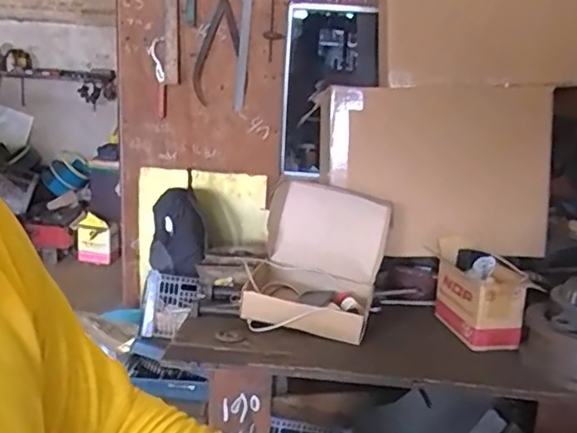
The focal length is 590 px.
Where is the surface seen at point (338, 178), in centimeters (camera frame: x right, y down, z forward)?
(12.8, -9.8, 151.5)

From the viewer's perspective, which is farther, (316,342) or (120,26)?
(120,26)

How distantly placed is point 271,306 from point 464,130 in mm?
761

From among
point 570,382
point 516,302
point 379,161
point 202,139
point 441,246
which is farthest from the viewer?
point 202,139

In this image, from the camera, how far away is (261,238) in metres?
2.210

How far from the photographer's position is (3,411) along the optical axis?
22.0 centimetres

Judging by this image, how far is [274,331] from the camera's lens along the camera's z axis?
128.8 centimetres

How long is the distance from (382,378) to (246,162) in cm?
118.1

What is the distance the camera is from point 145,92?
2.052 meters

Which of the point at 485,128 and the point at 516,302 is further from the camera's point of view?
the point at 485,128

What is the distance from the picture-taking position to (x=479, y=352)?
1281 millimetres

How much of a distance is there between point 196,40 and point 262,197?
587mm

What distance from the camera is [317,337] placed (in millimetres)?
1256

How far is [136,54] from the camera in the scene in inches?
79.54

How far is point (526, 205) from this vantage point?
5.170ft

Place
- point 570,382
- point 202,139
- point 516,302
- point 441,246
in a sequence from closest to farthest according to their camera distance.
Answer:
1. point 570,382
2. point 516,302
3. point 441,246
4. point 202,139

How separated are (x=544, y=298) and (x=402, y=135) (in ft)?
2.494

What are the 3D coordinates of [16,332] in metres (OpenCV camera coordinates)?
(-0.112, 0.048, 0.246)

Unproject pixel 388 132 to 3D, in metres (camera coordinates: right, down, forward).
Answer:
(0.314, -0.264, 1.873)

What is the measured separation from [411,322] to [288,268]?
326 mm

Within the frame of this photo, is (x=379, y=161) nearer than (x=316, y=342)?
No

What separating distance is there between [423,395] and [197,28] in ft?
4.490

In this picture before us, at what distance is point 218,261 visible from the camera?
172.1cm
